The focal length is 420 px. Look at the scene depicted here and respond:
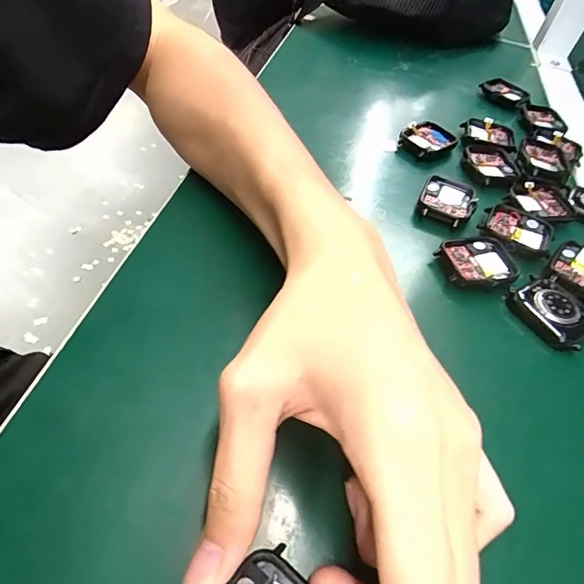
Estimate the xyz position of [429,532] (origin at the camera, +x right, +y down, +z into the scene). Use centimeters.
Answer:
(3.7, 6.4, 11.1)

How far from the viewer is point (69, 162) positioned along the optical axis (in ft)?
4.510

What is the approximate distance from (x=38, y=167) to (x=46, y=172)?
24 millimetres

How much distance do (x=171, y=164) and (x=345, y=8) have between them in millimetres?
1119

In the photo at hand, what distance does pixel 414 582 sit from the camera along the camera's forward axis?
4.24 inches

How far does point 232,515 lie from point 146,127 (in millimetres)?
1637

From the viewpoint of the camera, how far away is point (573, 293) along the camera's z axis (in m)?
0.254

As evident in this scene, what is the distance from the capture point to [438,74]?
46.5 centimetres

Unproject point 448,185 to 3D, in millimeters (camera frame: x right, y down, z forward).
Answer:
(116, -79, 310)

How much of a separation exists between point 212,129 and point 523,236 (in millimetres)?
220

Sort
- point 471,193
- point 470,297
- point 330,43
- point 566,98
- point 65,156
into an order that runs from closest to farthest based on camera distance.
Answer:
point 470,297 < point 471,193 < point 330,43 < point 566,98 < point 65,156

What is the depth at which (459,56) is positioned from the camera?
49.5 cm

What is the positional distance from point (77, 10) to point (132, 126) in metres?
1.409

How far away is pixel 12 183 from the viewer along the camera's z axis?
1262 millimetres

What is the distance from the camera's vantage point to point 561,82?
1.691 feet

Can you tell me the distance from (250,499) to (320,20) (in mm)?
563

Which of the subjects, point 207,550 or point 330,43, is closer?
point 207,550

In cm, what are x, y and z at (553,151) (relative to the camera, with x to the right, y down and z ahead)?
(21.7, -11.6, 34.6)

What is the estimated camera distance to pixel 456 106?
16.70 inches

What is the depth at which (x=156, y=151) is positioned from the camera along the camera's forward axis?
1539 millimetres

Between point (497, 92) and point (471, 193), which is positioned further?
point (497, 92)

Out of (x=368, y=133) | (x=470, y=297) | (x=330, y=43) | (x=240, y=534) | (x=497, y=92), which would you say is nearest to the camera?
(x=240, y=534)

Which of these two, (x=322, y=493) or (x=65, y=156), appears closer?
(x=322, y=493)
